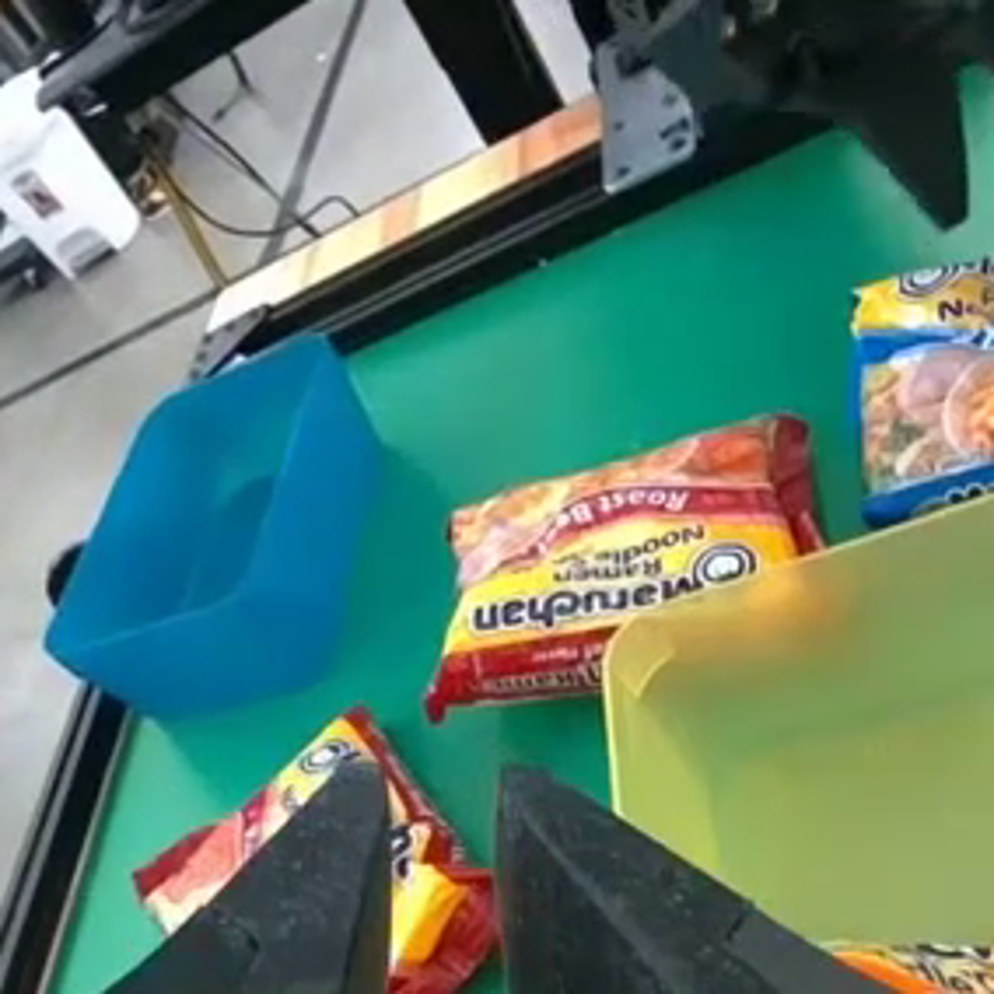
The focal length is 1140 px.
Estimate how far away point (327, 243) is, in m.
0.79
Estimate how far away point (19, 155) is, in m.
3.70
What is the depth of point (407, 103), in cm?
331.3
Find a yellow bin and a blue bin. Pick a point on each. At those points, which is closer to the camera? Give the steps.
Yellow bin: at (908, 747), depth: about 32.9 cm
Blue bin: at (201, 614), depth: about 47.3 cm
Comparison: 32.9 < 47.3
Closer: yellow bin
